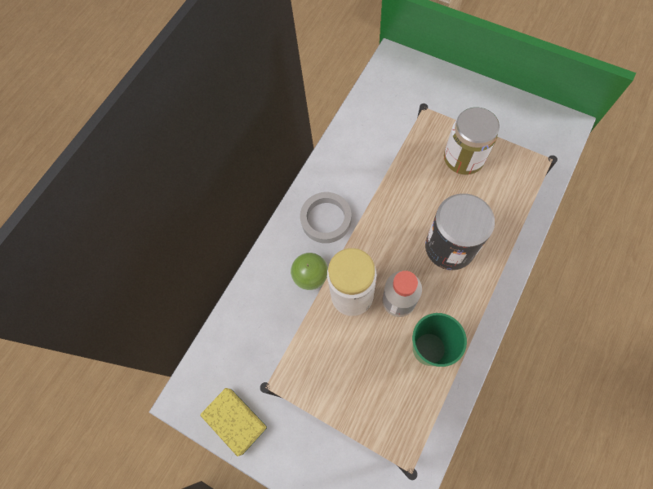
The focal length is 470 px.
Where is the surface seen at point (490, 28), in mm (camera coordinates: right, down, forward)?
(330, -437, 957)

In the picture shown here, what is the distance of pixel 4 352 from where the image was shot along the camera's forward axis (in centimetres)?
168.5

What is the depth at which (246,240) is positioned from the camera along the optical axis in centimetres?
165.0

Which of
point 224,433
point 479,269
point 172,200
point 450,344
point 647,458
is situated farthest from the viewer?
point 647,458

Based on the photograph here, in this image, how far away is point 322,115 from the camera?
76.89 inches

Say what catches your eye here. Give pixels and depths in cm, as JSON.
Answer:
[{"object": "bottle", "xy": [402, 293], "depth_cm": 59.0}, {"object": "cup", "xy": [438, 340], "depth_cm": 65.8}, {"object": "jar", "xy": [471, 140], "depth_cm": 66.1}]

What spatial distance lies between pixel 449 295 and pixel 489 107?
0.545m

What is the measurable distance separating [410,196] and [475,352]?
32.8 cm

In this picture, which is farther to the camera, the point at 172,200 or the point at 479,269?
the point at 172,200

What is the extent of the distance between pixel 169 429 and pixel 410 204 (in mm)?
1247

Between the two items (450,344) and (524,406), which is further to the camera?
(524,406)

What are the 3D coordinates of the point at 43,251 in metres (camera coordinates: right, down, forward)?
(-0.492, 0.012, 0.825)

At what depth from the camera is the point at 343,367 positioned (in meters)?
0.656

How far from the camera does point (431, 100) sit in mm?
1053

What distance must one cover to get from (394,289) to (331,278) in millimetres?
89

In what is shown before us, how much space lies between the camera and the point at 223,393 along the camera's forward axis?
828mm

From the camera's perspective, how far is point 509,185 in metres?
0.737

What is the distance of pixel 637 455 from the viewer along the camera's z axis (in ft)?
4.781
